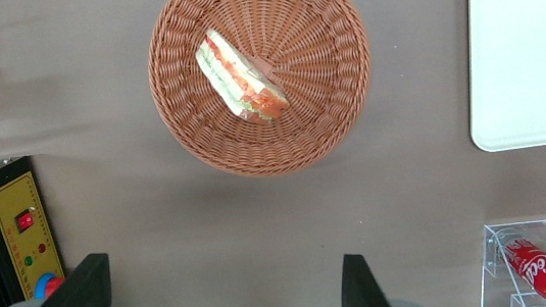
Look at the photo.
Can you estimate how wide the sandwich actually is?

Probably around 2.3 in.

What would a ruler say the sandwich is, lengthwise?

5.7 in, roughly.

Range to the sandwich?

Close to 18.6 in.

